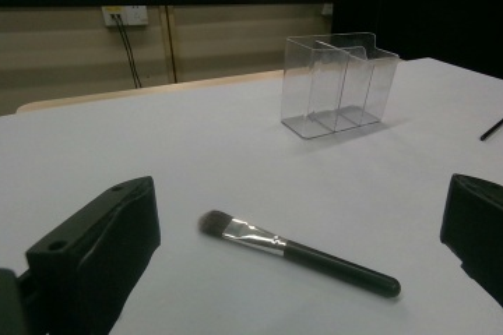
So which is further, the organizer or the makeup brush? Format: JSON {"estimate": "organizer"}
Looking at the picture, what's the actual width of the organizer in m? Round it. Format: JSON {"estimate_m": 0.13}
